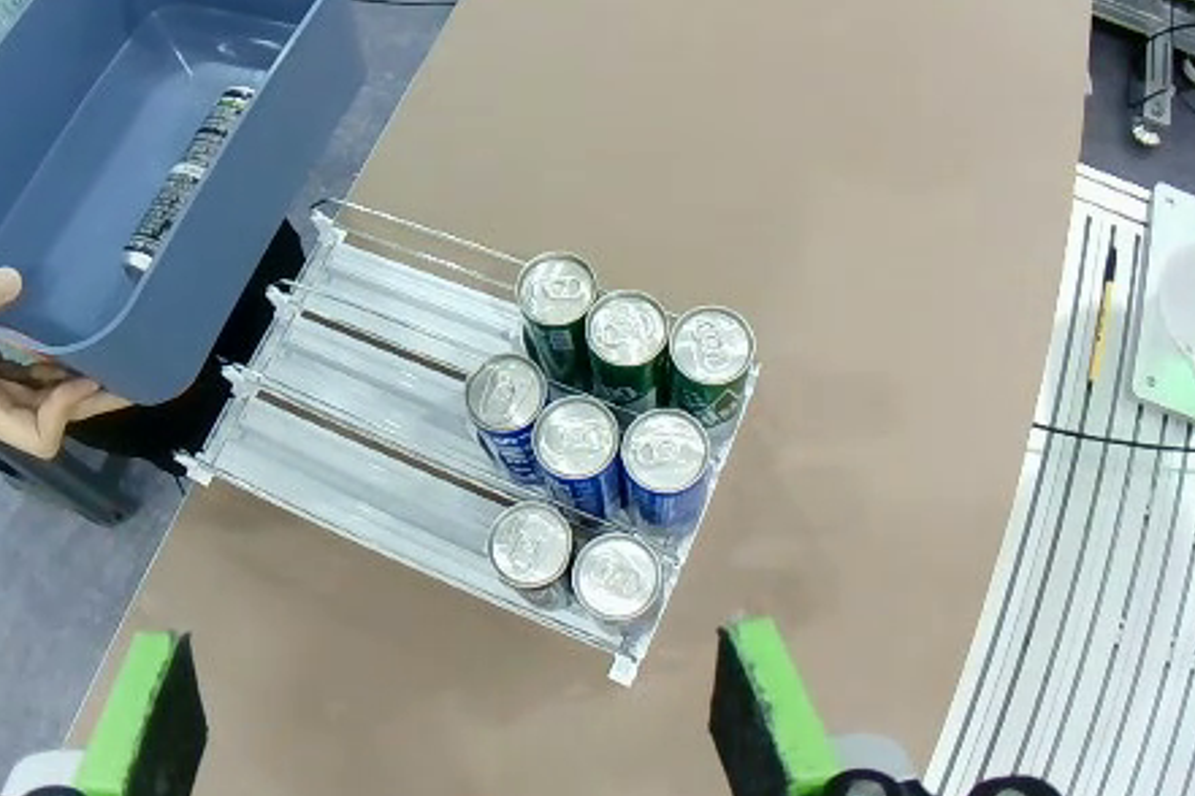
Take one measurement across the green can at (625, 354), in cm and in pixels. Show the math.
Real size ≈ 4.6 cm
Endpoints: (589, 354), (665, 354)
Apparent size = 665 − 589 = 76 px
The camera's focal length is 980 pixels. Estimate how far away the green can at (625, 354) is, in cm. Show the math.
Distance from the camera = focal length × real size / apparent size = 980 × 4.6 / 76 = 59.3 cm
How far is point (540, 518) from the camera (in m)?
0.57
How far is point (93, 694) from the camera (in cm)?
69.5
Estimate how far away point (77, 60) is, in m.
0.61
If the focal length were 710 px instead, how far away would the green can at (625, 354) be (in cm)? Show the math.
Distance from the camera = focal length × real size / apparent size = 710 × 4.6 / 76 = 43.0 cm
